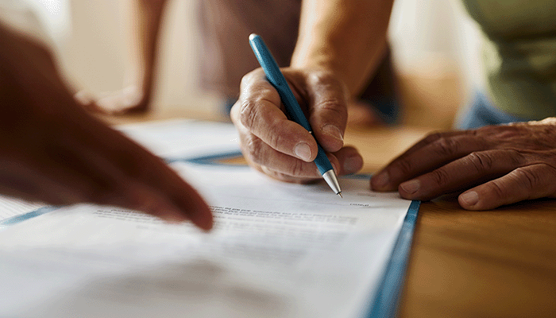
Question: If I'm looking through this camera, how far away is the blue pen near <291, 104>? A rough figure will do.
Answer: I'd say 0.35 metres.

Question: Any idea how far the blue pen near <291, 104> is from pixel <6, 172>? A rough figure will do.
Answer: It's about 0.20 metres.

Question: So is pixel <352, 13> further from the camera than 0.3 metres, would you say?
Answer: Yes.

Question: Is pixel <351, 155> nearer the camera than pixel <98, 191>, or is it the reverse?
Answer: Pixel <98, 191> is in front.

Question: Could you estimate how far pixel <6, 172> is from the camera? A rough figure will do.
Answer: 0.20 metres or so.

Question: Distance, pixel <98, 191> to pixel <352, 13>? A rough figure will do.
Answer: Approximately 0.35 metres.

